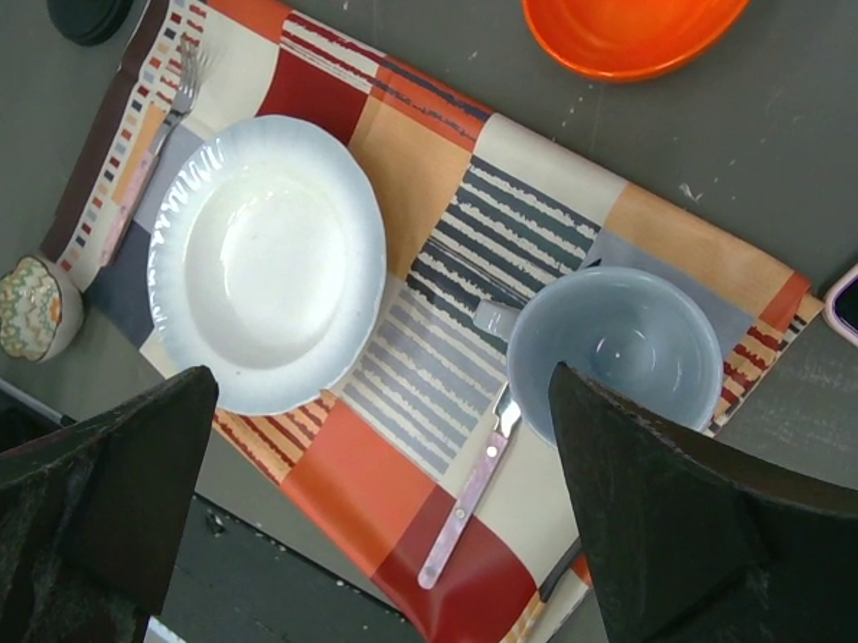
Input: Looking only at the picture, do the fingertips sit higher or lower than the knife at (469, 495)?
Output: Higher
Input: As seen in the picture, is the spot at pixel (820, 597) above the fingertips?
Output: No
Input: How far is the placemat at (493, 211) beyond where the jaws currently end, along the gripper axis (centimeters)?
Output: 19.2 cm
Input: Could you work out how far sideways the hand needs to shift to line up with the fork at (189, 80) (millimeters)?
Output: Left: 171 mm
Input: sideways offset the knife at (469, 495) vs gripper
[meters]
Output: Right: 0.050 m
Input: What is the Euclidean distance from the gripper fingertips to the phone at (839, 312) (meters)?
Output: 0.252 m
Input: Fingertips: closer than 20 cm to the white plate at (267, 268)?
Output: No
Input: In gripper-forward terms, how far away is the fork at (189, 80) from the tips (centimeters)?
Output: 37.1 cm
